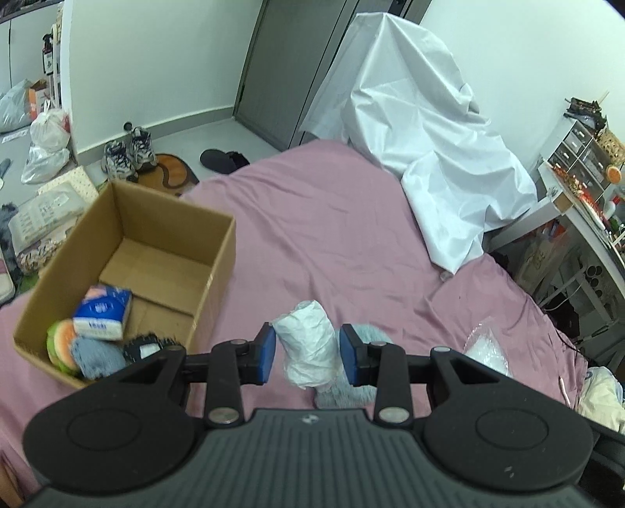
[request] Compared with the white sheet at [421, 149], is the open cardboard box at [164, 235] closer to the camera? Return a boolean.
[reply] True
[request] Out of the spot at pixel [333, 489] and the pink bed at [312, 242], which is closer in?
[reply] The spot at pixel [333, 489].
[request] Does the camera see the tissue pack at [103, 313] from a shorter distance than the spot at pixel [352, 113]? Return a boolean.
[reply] True
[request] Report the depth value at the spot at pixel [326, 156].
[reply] Approximately 58 cm.
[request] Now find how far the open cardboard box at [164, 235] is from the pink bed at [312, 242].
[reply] It's about 20 cm.
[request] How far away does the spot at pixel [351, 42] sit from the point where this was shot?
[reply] Looks like 57 cm.
